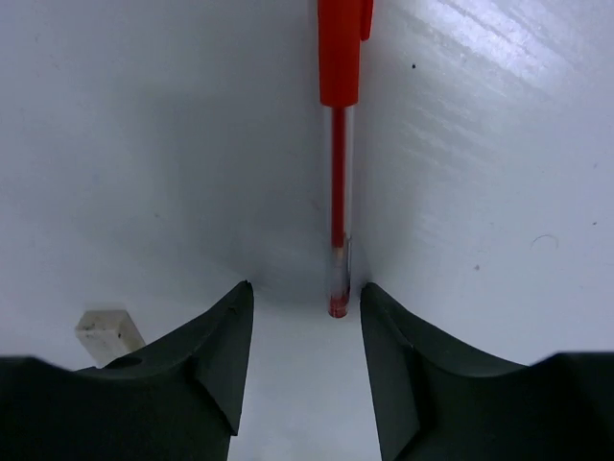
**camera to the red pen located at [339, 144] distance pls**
Roughly 11.0 centimetres from the viewpoint.

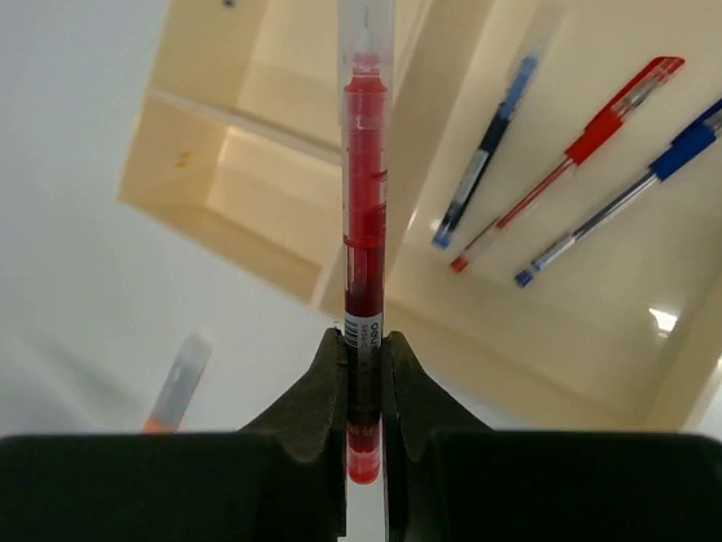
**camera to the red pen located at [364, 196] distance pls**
Roughly 10.1 centimetres from the viewpoint.

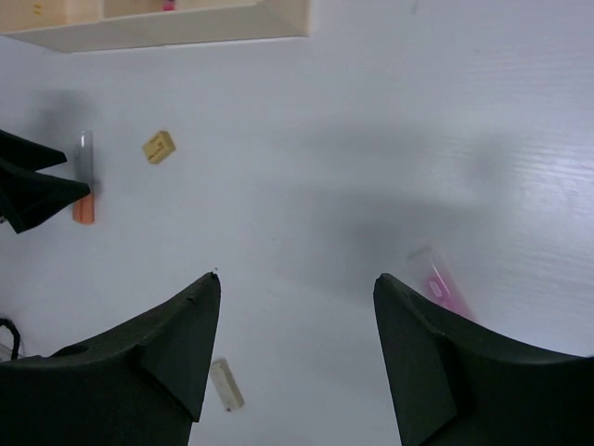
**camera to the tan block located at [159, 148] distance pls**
Roughly 38.3 centimetres from the viewpoint.

